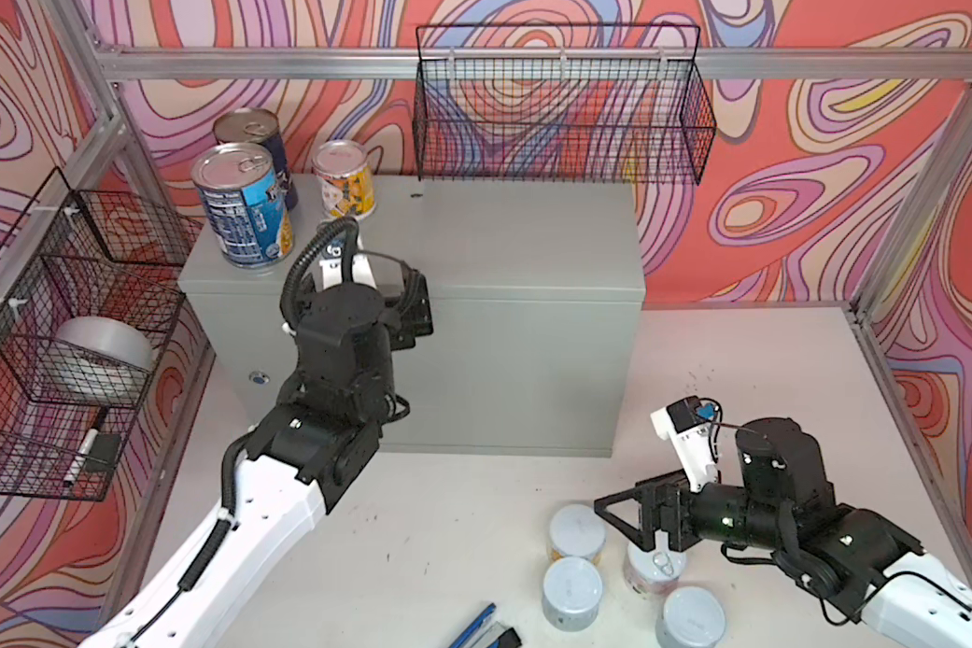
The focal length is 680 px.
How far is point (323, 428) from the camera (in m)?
0.538
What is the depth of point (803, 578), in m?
0.576
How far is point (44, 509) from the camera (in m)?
0.826
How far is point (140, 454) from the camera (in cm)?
103.8
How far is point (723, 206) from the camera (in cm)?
114.5
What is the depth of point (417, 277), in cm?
69.1
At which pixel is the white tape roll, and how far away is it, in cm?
(100, 353), 72.9 cm
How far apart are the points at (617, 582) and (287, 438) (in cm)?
54.3
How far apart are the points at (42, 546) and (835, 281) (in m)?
1.306
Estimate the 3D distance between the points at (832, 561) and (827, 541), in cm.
2.0
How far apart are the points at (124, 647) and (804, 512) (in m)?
0.524
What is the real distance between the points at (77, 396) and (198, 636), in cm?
44.9
